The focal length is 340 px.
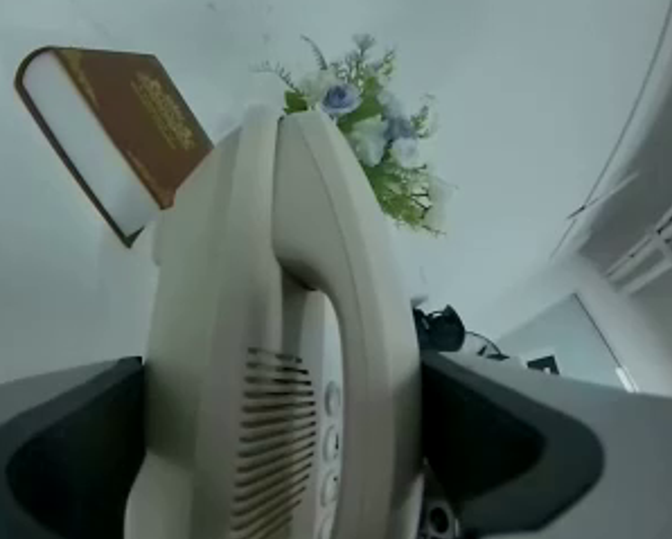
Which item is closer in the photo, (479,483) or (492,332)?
(479,483)

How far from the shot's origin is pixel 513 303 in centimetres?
302.0

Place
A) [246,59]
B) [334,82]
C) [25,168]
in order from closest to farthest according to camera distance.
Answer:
[25,168] < [334,82] < [246,59]

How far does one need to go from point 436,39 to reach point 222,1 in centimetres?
38.9

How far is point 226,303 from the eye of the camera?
97 millimetres

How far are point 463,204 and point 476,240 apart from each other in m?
0.421

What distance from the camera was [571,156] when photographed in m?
1.200

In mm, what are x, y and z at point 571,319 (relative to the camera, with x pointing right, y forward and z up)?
(2059, 2839, -504)

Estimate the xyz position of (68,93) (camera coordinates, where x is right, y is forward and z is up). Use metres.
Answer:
(-0.184, 0.170, 0.115)

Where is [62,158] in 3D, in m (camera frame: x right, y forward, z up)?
(-0.201, 0.193, 0.073)

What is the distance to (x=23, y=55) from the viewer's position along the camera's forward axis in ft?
0.551

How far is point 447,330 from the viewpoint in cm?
172.2

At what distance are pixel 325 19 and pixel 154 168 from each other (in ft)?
1.202

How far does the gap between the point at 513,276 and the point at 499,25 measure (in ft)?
7.312

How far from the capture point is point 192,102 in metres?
0.448

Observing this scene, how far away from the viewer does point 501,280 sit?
244.5 centimetres

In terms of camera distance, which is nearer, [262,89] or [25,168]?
[25,168]

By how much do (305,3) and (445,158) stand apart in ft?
1.905

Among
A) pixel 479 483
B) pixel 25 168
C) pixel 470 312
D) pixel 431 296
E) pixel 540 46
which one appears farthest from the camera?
pixel 470 312

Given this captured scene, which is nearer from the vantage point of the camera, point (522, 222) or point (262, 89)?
point (262, 89)

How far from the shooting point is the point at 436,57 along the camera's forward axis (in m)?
0.558

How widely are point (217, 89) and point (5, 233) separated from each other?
40.5 centimetres

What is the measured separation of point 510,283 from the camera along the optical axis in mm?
2662
